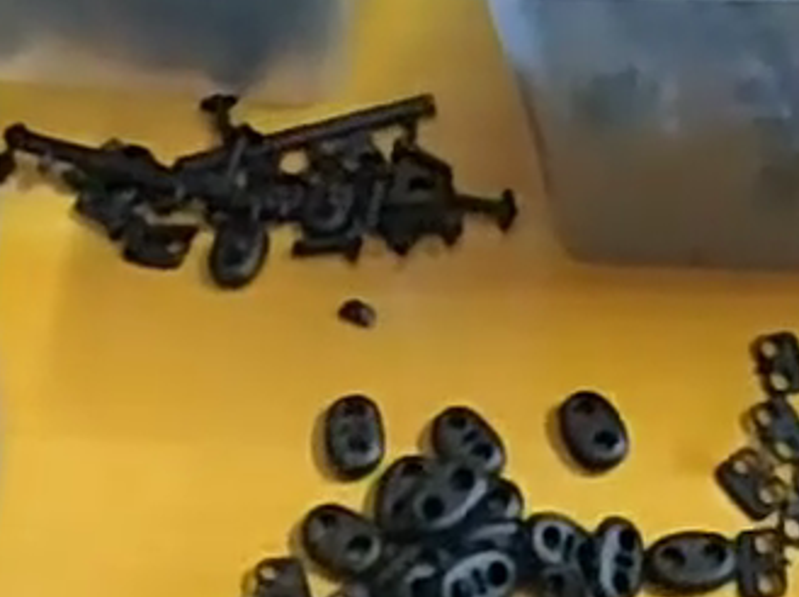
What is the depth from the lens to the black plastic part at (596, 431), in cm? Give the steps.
Edge pixels: (573, 393), (611, 470)
Actual span across the view ≈ 2.2 cm
Span in pixels = √((611 - 573)² + (470 - 393)²) = 86 px
Focal length ≈ 1690 px
Depth = focal length · actual span / span in pixels = 1690 · 2.2 / 86 = 43.2 cm
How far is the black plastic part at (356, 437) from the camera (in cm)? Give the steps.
Edge pixels: (352, 393), (352, 481)
Actual span across the view ≈ 2.2 cm
Span in pixels = 481 - 393 = 88 px
Depth = focal length · actual span / span in pixels = 1690 · 2.2 / 88 = 42.3 cm
